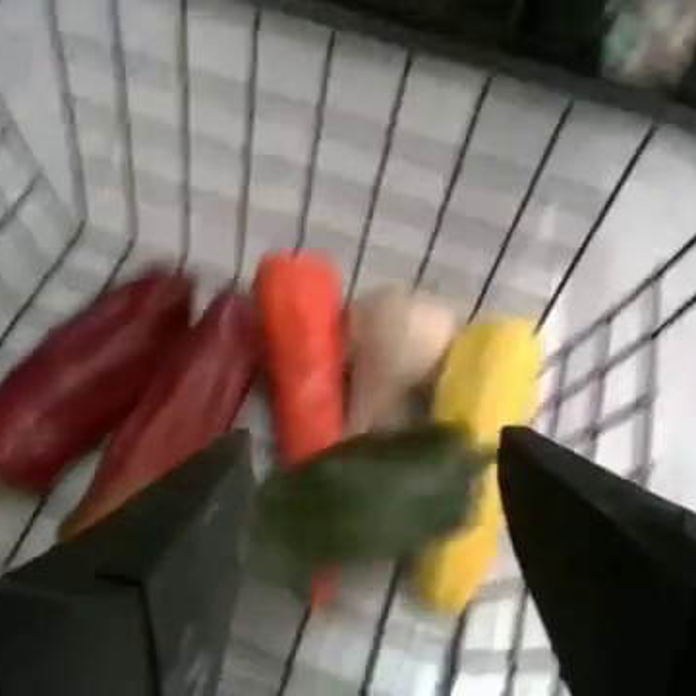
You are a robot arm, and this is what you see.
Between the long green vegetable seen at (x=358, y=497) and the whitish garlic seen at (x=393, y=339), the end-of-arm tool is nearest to the long green vegetable.
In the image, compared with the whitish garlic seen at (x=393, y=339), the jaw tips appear lower.
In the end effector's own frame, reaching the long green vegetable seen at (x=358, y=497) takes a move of 0.4 cm to the right, 4.9 cm down and 6.1 cm forward.
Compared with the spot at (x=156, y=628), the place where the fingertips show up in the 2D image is higher.
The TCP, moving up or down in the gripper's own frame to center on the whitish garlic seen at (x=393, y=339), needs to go 3.2 cm down.
